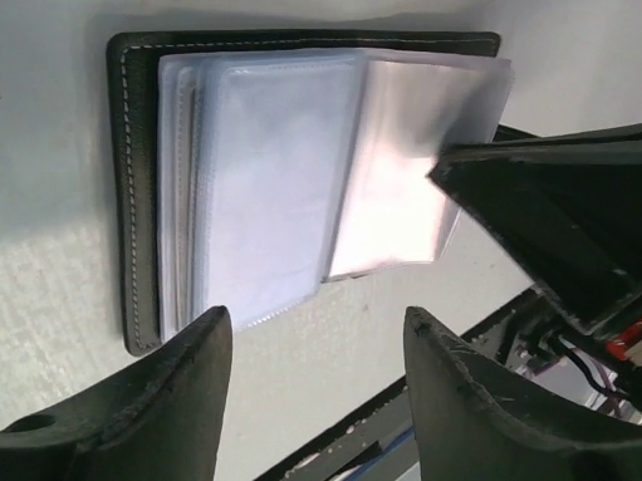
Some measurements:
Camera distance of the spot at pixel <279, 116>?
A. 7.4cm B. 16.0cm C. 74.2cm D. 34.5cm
B.
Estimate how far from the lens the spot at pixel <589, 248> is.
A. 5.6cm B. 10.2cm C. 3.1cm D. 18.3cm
D.
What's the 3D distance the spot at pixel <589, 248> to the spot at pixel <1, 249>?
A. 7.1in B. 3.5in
A.
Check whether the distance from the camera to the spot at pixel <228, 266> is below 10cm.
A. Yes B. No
B.
